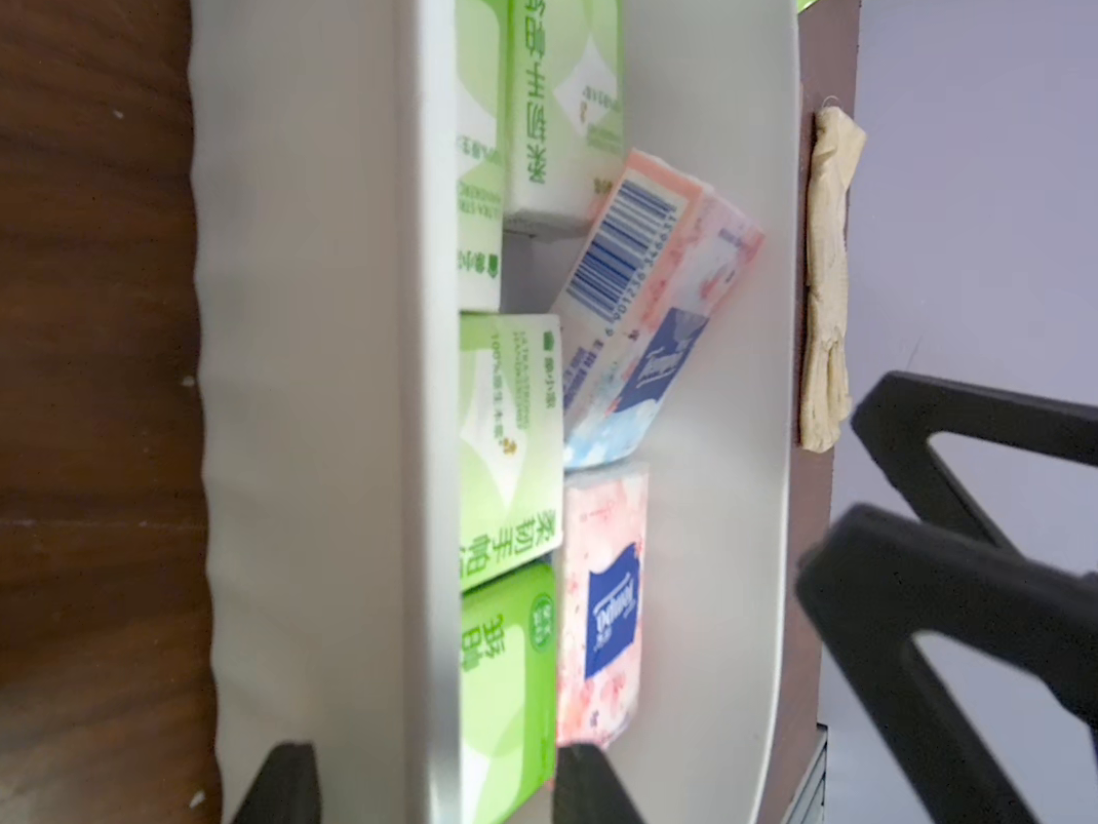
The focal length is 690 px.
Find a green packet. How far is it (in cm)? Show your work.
Pixel: (503, 689)
Opposite edges: (509, 574), (509, 817)
Span in the image = 817 − 574 = 243 px
Physical span ≈ 4.9 cm
Distance from the camera = focal length × physical span ÷ span in the image = 690 × 4.9 ÷ 243 = 13.9 cm
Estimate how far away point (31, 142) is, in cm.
10.1
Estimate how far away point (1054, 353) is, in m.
0.609
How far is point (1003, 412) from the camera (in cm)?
14.8
